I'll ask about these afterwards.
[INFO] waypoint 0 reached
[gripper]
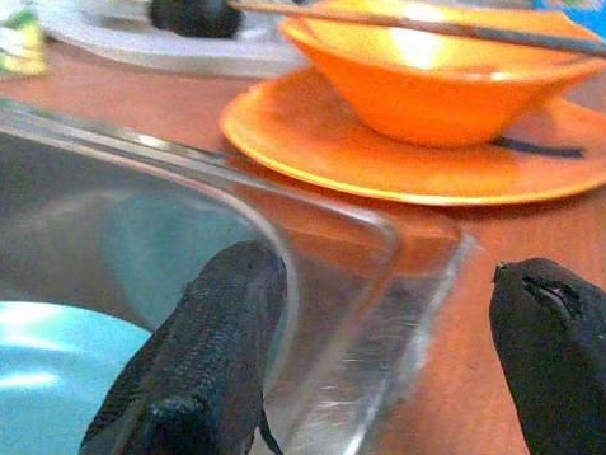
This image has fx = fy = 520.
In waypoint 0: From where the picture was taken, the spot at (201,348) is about 6.6 cm away.
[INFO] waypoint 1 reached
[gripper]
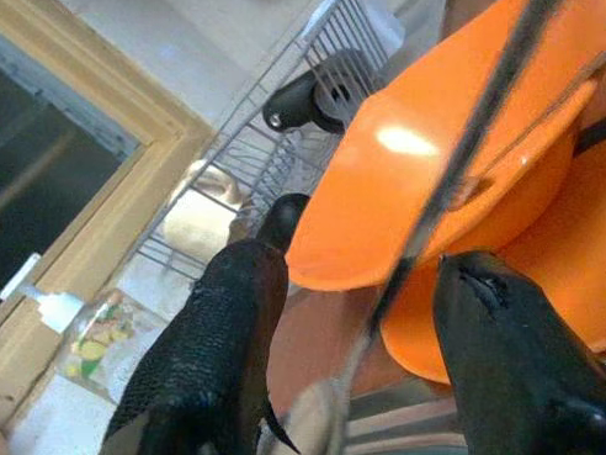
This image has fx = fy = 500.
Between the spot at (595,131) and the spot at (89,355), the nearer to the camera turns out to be the spot at (595,131).
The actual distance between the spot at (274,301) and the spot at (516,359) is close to 4.1 cm.
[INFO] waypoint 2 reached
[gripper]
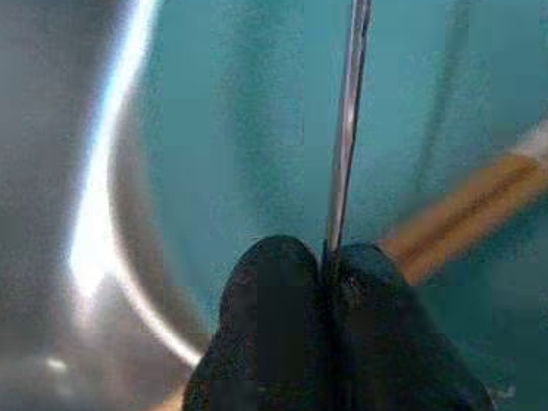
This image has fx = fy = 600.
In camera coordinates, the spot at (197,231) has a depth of 16.3 cm.
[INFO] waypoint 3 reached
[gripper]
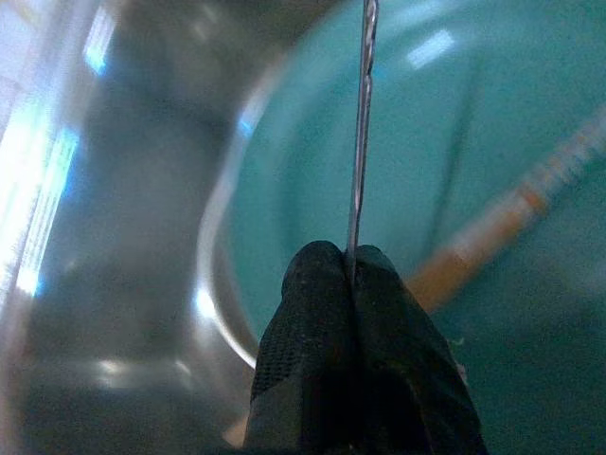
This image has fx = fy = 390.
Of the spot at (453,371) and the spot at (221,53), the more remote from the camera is the spot at (221,53).
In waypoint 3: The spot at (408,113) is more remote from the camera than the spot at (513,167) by 3.8 cm.
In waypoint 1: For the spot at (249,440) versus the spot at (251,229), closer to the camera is the spot at (249,440).
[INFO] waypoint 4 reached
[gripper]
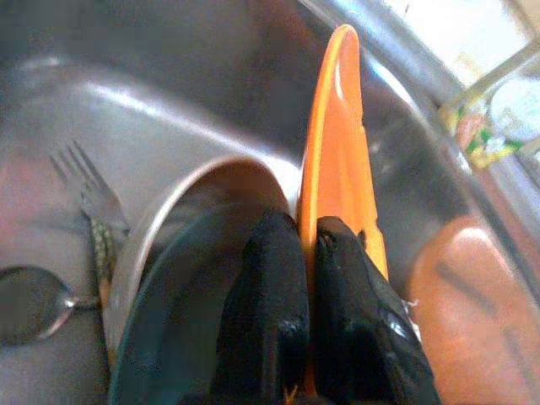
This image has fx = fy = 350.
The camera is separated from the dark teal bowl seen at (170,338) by 15.3 cm.
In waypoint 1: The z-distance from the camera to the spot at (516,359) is 6.4 cm.
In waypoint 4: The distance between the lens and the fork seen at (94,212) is 20.8 cm.
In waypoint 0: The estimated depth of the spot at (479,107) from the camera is 23.7 cm.
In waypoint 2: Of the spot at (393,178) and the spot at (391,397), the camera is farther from the spot at (393,178).
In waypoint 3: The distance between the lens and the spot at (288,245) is 18.9 cm.
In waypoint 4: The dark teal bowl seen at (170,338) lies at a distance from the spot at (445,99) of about 38.1 cm.
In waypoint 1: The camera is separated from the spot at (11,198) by 59.7 cm.
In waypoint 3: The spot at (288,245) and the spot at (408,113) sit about 8.6 cm from each other.
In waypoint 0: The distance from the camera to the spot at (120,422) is 5.9 cm.
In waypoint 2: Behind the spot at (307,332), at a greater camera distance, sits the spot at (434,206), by 7.9 cm.
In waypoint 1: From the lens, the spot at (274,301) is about 8.7 cm away.
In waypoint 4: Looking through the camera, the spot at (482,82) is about 33.8 cm away.
